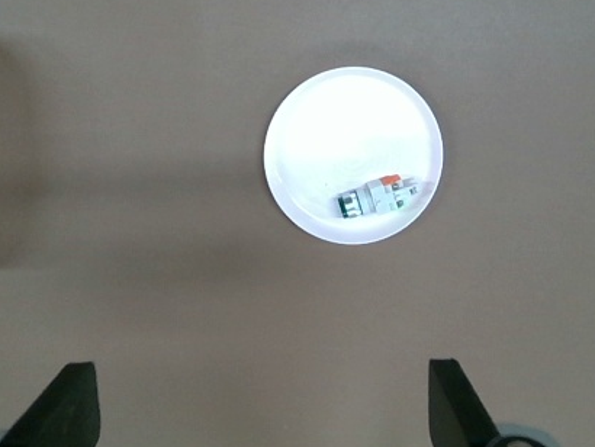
<question>Compute the x-y correction (end-effector frame, no approach) needed to point the gripper at the white plate at (x=353, y=126).</question>
<answer>6.9 cm right / 5.1 cm up.</answer>
<question>How much further along its pointing direction must the tool tip go to reach the level of the white plate at (x=353, y=126)?</question>
<answer>~43.0 cm.</answer>
